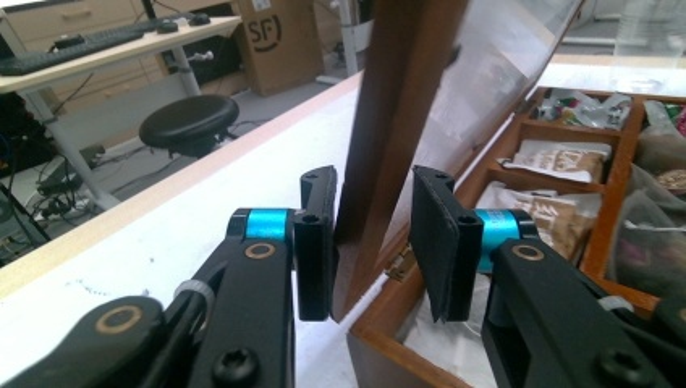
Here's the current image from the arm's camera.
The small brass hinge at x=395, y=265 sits 15.1 centimeters from the camera.
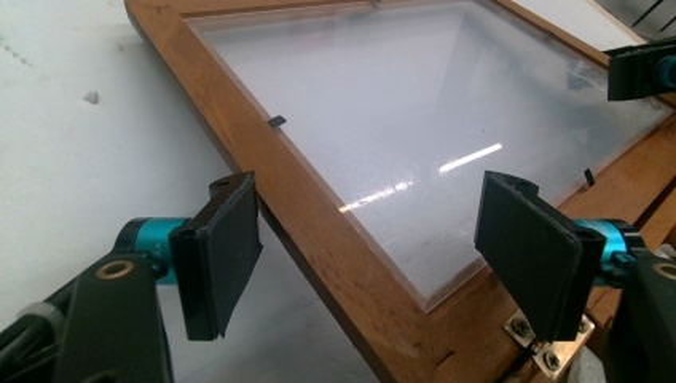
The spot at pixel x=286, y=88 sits 17.0 centimeters from the camera.
